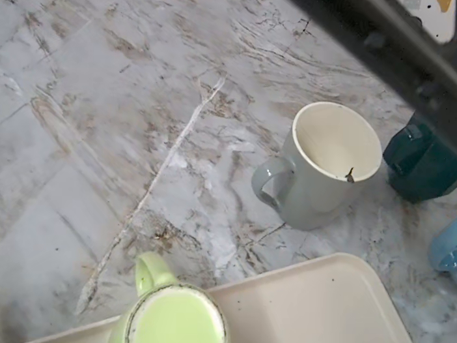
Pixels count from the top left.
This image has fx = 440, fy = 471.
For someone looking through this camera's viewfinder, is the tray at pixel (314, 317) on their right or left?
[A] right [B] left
[A]
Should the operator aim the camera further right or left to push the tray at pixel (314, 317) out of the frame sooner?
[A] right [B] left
[B]
